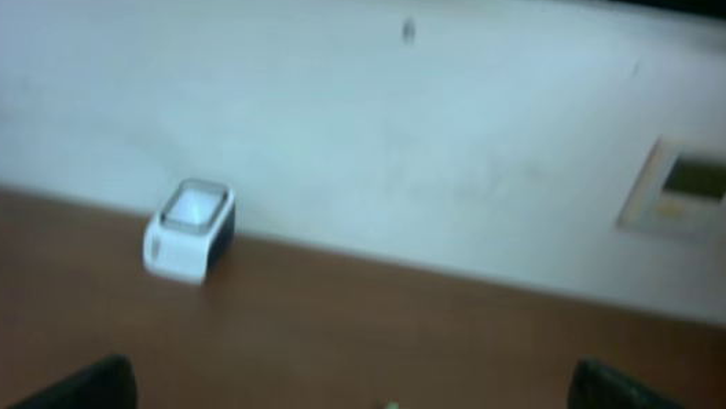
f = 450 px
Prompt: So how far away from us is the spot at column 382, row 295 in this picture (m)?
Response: 0.629

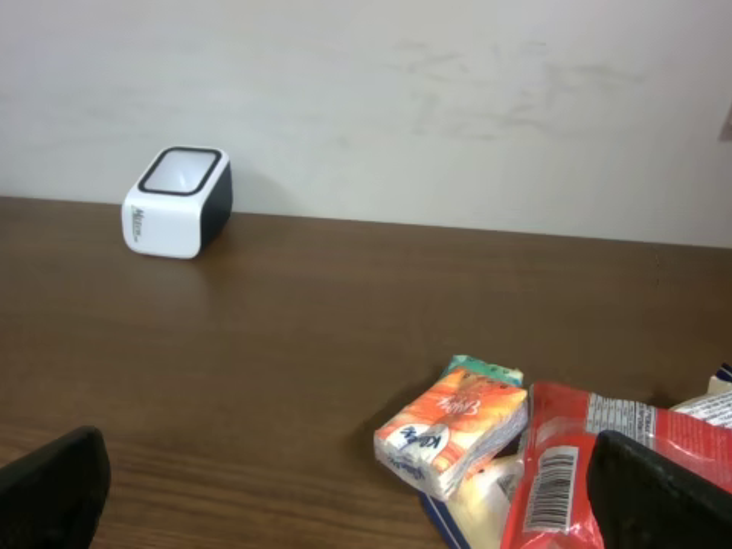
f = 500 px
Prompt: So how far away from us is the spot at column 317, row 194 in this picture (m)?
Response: 0.626

